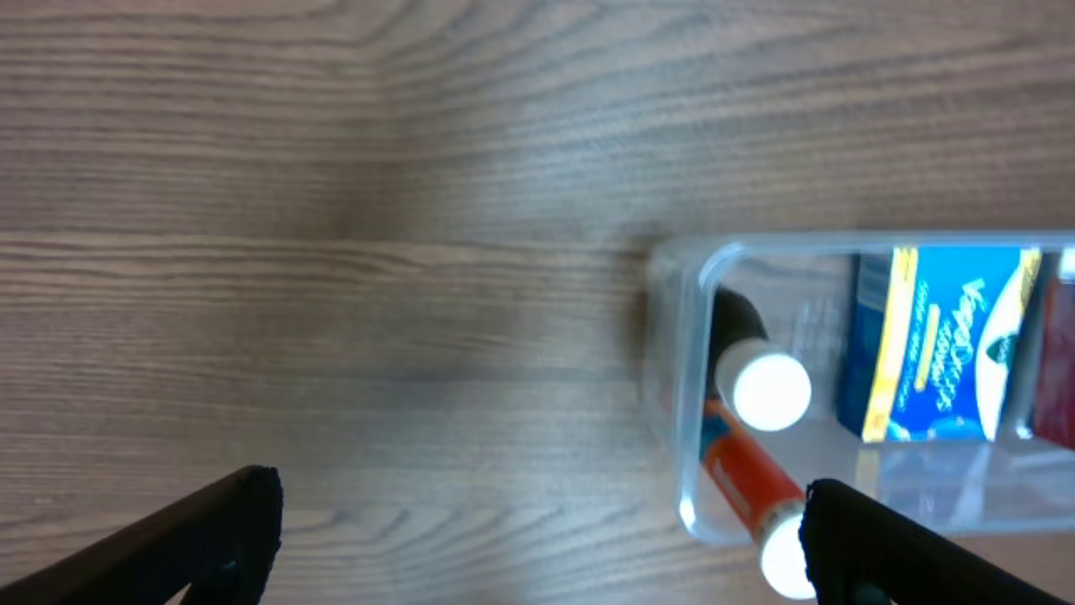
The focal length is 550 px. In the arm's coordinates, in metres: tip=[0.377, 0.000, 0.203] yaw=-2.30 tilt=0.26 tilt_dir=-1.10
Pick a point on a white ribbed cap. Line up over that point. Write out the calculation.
White ribbed cap: at (763, 378)
Where the gripper would land: (502, 284)
Error right in the image ~ 0.091 m
Error up in the image ~ -0.015 m
Image right, in the arm's axes = (cos(yaw), sin(yaw)) = (cos(-2.30), sin(-2.30)) = (-0.666, -0.746)
Image up, in the arm's axes = (-sin(yaw), cos(yaw)) = (0.746, -0.666)
Move = error right * image right + error up * image up = 0.091 * (-0.666, -0.746) + (-0.015) * (0.746, -0.666) = (-0.072, -0.058) m
Goal = tip + move = (0.377, 0.000) + (-0.072, -0.058) = (0.305, -0.058) m
Length of the move = sqrt((-0.072)**2 + (-0.058)**2) = 0.092 m
Lined up before moving (within 0.02 m)? 0.092 >= 0.02, so no
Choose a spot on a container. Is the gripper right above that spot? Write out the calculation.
Container: at (971, 486)
Where the gripper would land: (502, 284)
Error right in the image ~ 0.233 m
Error up in the image ~ -0.093 m
Image right, in the arm's axes = (cos(yaw), sin(yaw)) = (cos(-2.30), sin(-2.30)) = (-0.666, -0.746)
Image up, in the arm's axes = (-sin(yaw), cos(yaw)) = (0.746, -0.666)
Move = error right * image right + error up * image up = 0.233 * (-0.666, -0.746) + (-0.093) * (0.746, -0.666) = (-0.225, -0.112) m
Goal = tip + move = (0.377, 0.000) + (-0.225, -0.112) = (0.152, -0.112) m
Length of the move = sqrt((-0.225)**2 + (-0.112)**2) = 0.251 m
Lined up (within 0.02 m)? 0.251 >= 0.02, so no
